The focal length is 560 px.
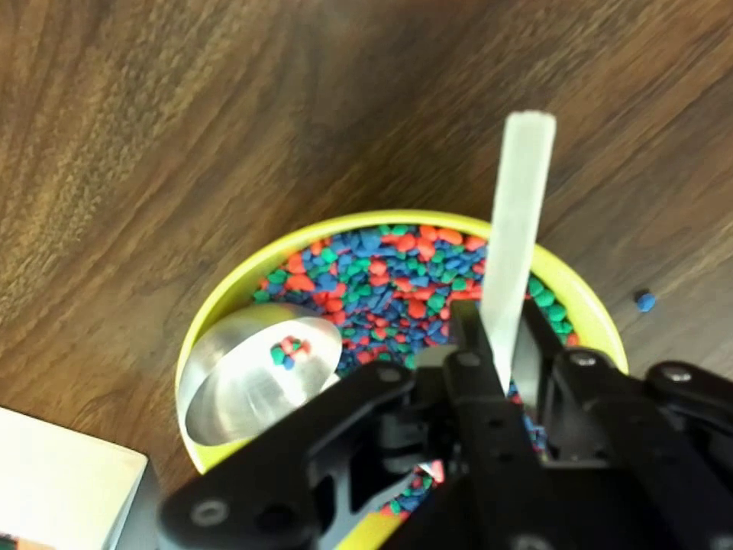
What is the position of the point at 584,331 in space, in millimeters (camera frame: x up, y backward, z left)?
(-22, -220, -87)

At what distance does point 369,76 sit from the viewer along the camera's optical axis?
0.742ft

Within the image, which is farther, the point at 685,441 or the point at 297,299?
the point at 297,299

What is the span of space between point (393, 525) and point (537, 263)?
15.0 centimetres

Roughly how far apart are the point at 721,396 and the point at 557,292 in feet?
0.36

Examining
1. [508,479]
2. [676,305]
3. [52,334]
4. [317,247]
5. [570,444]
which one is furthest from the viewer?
[52,334]

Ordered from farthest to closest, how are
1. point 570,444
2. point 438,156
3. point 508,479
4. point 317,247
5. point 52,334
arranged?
point 52,334 > point 438,156 > point 317,247 > point 570,444 > point 508,479

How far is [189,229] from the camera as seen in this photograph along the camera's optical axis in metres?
0.26

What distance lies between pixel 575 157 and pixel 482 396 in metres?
0.16

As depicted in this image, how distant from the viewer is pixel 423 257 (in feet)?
0.72

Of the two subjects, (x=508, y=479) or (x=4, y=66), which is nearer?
(x=508, y=479)

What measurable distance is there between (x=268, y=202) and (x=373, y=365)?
147 millimetres

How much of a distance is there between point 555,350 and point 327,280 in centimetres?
11.2

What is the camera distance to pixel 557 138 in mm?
233

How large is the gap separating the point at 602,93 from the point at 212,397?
0.637ft

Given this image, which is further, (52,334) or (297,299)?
(52,334)

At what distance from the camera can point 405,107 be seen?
23.1 cm

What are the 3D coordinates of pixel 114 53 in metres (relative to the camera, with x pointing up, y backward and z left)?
(0.088, -0.227, 0.100)

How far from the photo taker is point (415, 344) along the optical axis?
0.816 feet

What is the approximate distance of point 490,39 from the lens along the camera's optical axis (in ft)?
0.71

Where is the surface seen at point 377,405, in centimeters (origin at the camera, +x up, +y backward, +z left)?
(-2.6, -11.0, -0.2)

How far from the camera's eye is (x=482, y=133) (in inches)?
9.20

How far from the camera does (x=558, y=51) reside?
21.8 centimetres
